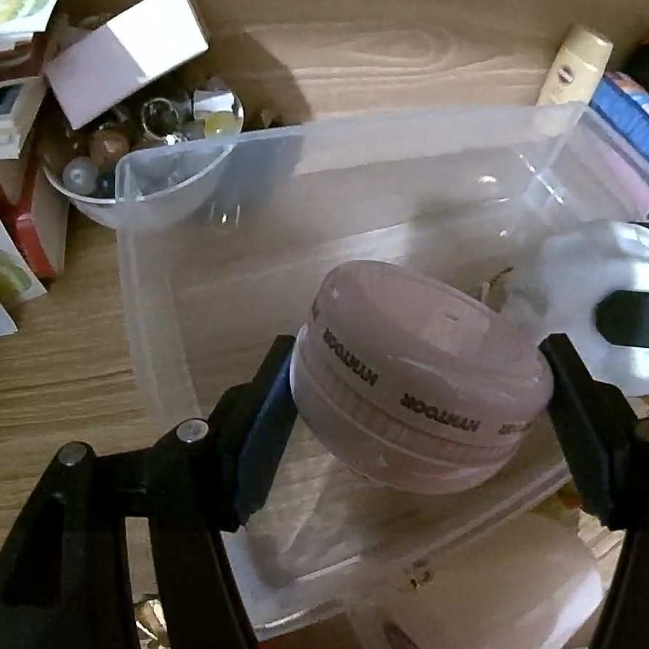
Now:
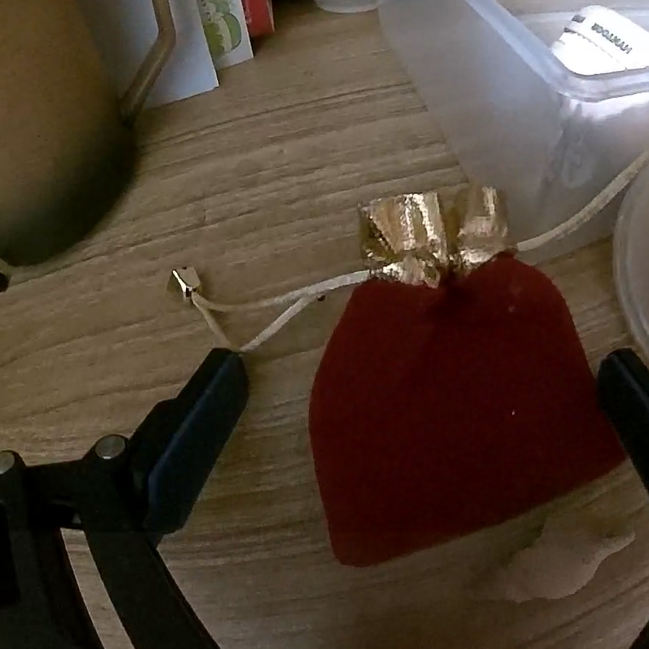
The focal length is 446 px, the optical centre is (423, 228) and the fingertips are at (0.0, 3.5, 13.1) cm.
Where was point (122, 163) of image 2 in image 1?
out of view
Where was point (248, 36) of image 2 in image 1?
[37, 279]
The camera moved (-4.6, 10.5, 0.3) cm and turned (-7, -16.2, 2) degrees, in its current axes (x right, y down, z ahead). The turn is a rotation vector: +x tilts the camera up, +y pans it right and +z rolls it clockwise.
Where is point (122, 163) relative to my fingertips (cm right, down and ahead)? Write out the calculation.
Match in image 1: out of view, so can't triangulate
Depth: about 15.2 cm
Right of the camera: about -12.4 cm
Down from the camera: about -2.7 cm
Offset = (right, down, depth) - fingertips = (-12.4, -2.7, 15.2) - (0.0, 3.5, 13.1) = (-12.4, -6.2, 2.1) cm
If I closed now, would that point be between the fingertips? no
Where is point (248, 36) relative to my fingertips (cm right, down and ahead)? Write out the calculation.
Match in image 1: (37, 279)
Lens distortion: too large to triangulate
Depth: about 19.7 cm
Right of the camera: about -8.8 cm
Down from the camera: about -9.7 cm
Offset = (right, down, depth) - fingertips = (-8.8, -9.7, 19.7) - (0.0, 3.5, 13.1) = (-8.8, -13.2, 6.6) cm
If I closed now, would that point be between the fingertips? no
